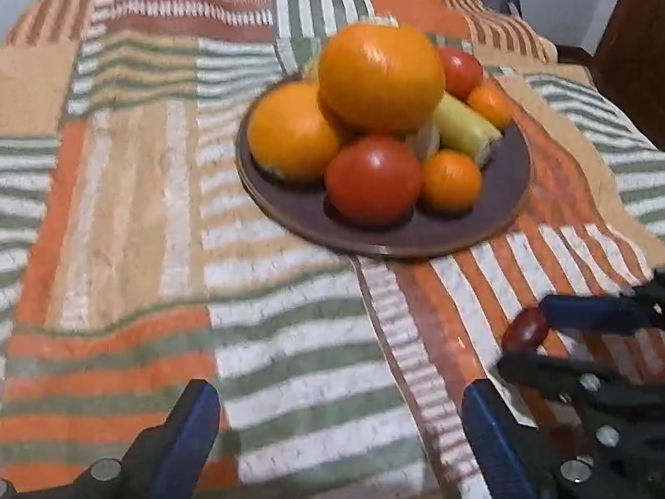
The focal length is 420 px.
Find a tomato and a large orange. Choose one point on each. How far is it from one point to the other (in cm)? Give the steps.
Tomato: pixel (373, 180), depth ≈ 20.2 cm
Large orange: pixel (381, 78), depth ≈ 18.2 cm
Offset across the image ≈ 4.6 cm
Depth offset = 20.2 - 18.2 = 2.0 cm
Total distance = √(offset across the image² + depth offset²) = √(4.6² + 2.0²) = 5.0 cm
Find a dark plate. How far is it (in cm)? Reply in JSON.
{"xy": [301, 207], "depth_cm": 23.1}
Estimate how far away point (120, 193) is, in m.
0.239
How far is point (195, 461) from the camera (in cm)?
9.2
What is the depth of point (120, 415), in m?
0.158
